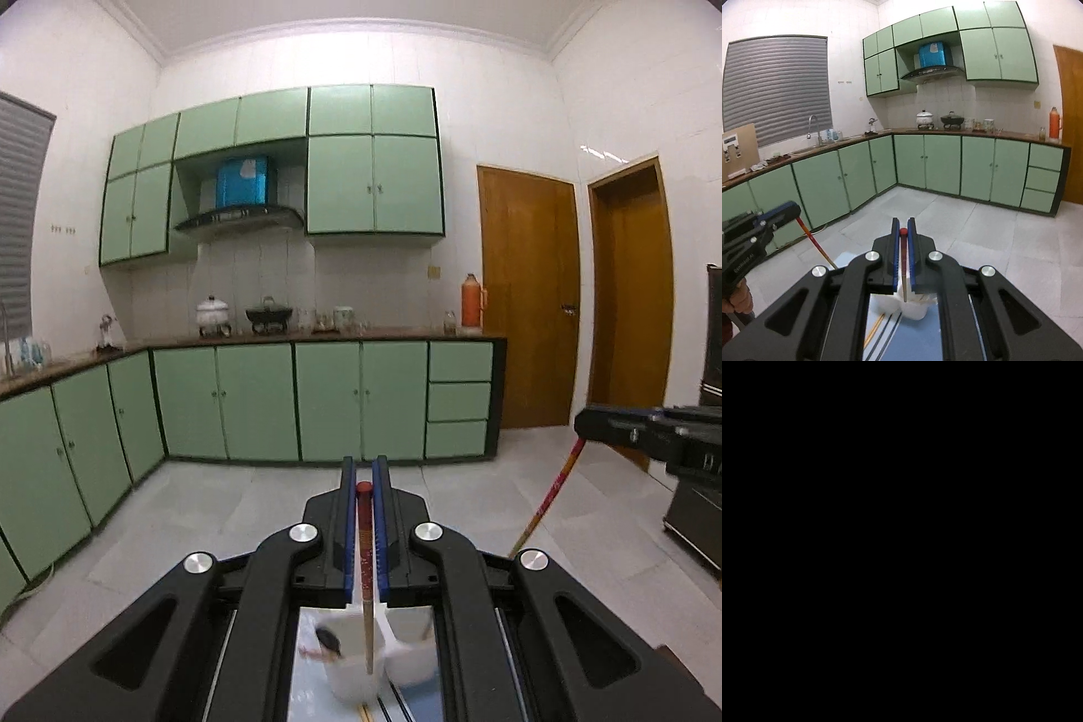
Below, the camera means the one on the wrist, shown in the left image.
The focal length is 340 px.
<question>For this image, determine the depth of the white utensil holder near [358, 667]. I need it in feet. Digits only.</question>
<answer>0.8</answer>
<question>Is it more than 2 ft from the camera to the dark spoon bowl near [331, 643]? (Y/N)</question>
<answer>N.</answer>
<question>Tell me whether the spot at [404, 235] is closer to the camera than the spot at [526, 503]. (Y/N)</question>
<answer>N.</answer>
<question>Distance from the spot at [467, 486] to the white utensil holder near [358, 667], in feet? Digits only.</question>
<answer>5.3</answer>
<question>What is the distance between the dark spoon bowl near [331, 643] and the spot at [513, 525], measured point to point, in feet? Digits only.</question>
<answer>4.4</answer>
